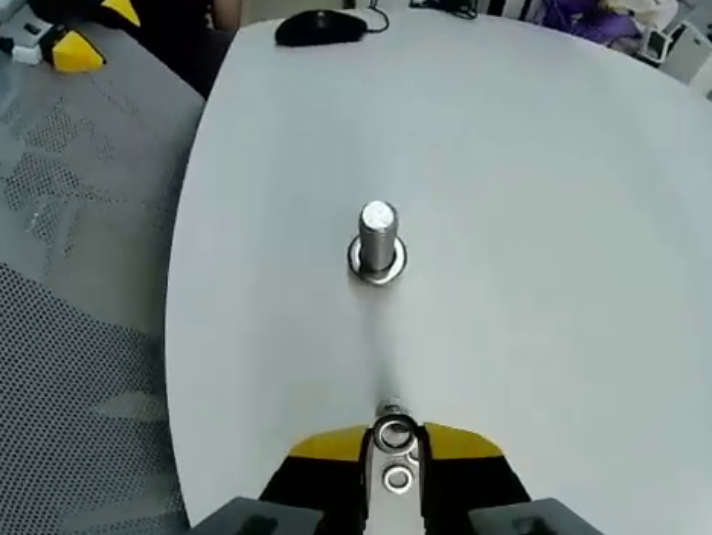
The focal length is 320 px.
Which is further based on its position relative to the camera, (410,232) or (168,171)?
(168,171)

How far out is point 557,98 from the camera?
0.286m

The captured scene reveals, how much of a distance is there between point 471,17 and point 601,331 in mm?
454

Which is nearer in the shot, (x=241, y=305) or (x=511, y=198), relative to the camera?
(x=241, y=305)

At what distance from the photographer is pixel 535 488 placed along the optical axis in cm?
15.6

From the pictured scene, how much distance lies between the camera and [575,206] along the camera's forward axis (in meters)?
0.231

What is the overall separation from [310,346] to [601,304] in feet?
0.734

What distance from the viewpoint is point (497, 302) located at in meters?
0.205

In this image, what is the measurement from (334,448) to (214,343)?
153 mm

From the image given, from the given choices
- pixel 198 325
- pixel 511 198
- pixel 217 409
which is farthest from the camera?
pixel 511 198

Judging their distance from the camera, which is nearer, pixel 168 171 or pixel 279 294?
pixel 279 294

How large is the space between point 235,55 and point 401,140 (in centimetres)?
27.6

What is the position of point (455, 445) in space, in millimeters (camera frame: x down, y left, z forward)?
(53, -29, 82)

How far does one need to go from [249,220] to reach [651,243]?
0.370 meters

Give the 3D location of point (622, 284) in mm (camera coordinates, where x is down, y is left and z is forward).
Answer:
(11, -224, 204)

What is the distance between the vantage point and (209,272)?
22.5 cm

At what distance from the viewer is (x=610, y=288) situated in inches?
7.99

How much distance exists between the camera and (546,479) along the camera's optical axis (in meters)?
0.157

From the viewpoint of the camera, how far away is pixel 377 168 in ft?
0.818

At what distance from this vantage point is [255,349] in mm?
203

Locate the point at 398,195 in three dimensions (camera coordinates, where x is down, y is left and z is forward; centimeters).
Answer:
(-5.5, -3.2, 23.9)

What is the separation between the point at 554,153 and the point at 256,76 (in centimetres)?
32.6

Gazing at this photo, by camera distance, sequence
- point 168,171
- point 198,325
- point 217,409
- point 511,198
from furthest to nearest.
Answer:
1. point 168,171
2. point 511,198
3. point 198,325
4. point 217,409
